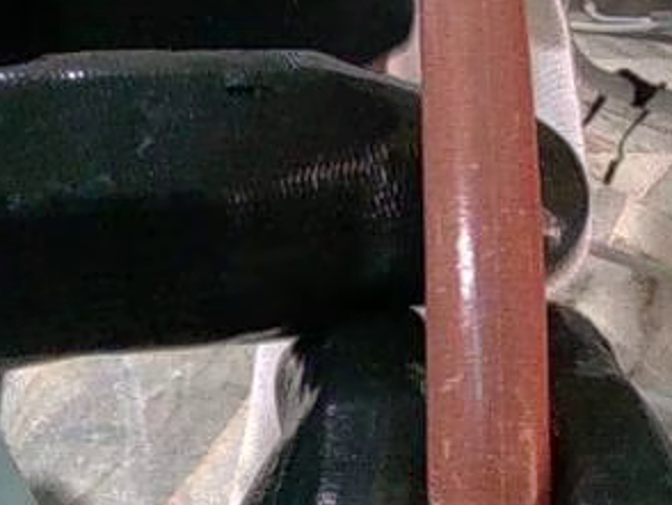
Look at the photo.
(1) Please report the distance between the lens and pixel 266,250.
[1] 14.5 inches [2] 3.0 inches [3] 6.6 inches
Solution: 2
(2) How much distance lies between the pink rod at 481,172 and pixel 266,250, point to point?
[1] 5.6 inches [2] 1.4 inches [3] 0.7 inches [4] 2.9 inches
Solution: 3
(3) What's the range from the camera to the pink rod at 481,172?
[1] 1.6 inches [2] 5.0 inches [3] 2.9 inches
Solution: 3
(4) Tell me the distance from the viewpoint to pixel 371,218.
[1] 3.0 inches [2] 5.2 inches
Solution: 1
